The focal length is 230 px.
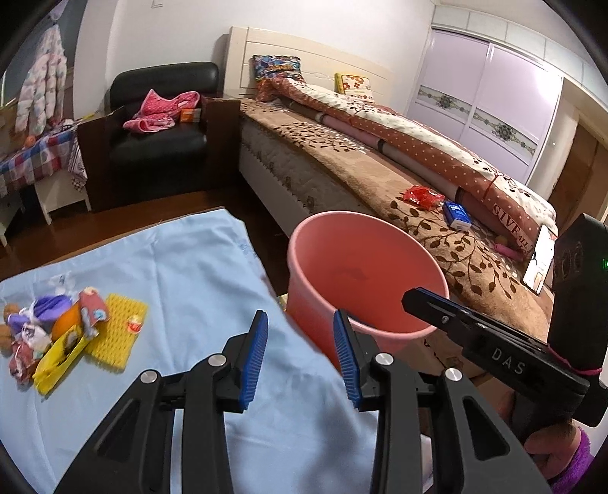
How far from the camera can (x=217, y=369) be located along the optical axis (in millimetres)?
70

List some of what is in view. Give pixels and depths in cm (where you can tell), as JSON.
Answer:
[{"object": "pale blue cloth", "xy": [181, 273], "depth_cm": 25.4}, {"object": "quilt", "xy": [506, 224]}, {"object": "pink bucket", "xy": [364, 281], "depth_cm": 43.3}]

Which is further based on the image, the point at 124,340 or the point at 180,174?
the point at 180,174

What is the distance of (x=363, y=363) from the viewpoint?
7.8 cm

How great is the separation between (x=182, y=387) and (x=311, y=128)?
38.86 inches

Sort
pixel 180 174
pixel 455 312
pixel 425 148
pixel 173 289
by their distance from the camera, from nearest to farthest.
pixel 455 312 → pixel 173 289 → pixel 425 148 → pixel 180 174

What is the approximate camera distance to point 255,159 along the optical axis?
106.1cm

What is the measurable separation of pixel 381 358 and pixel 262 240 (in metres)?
1.022

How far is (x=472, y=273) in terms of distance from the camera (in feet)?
1.190

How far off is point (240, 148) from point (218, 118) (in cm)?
23.2

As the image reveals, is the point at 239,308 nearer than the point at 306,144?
Yes

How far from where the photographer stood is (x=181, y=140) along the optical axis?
100.3 cm

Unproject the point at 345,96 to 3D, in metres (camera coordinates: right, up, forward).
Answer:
(0.354, 1.330, 1.573)

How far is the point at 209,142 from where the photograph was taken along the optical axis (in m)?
1.079

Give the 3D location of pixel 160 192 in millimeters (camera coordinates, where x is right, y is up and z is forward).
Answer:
(-799, 369, 1111)

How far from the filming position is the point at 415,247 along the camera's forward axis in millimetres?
344

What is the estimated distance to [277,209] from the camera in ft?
3.186
